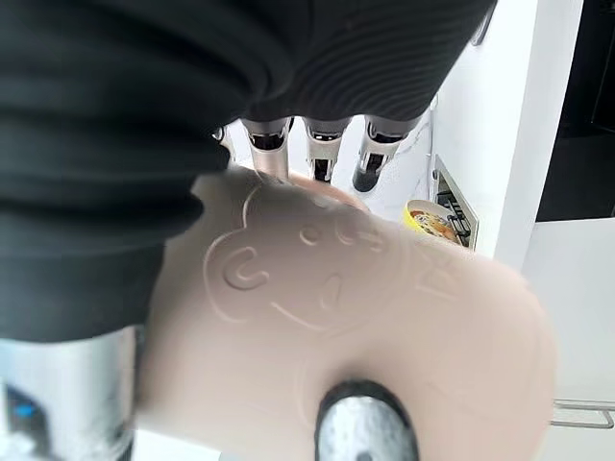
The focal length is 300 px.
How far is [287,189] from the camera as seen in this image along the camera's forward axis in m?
0.104

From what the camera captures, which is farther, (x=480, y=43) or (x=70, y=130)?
(x=480, y=43)

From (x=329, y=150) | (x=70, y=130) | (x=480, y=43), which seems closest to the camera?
(x=70, y=130)

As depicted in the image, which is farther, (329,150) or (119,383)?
(329,150)

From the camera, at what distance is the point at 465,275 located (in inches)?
3.57

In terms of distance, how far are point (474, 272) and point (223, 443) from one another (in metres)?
0.086

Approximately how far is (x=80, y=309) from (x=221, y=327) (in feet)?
0.104

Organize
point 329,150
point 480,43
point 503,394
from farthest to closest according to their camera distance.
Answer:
point 480,43 > point 329,150 > point 503,394

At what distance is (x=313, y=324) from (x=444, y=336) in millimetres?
35

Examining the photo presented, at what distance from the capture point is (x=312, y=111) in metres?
0.090

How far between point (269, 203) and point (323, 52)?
0.045 m

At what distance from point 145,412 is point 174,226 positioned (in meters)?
0.052

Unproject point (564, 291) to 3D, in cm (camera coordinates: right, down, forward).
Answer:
(44.1, 7.3, 49.5)

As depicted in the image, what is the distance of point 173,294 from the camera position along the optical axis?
83mm

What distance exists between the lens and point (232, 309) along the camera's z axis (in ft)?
0.271

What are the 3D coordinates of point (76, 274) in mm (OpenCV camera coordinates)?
(-44, 6, 62)

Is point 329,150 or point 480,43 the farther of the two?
point 480,43

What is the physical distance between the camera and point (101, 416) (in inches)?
2.87

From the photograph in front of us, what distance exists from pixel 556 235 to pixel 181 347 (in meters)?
0.558

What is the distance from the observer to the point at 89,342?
66 mm

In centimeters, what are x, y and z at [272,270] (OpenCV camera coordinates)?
(-0.6, 0.7, 8.8)

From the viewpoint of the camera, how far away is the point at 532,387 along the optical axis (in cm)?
7.7

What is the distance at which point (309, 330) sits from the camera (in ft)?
0.266
